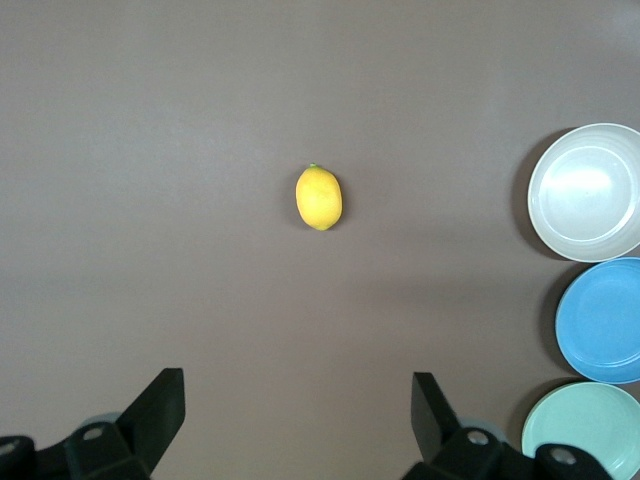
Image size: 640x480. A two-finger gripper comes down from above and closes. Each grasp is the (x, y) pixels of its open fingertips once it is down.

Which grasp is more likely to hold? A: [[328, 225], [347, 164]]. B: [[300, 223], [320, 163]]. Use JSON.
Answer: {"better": "B", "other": "slips"}

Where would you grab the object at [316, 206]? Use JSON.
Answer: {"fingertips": [[290, 196], [347, 196]]}

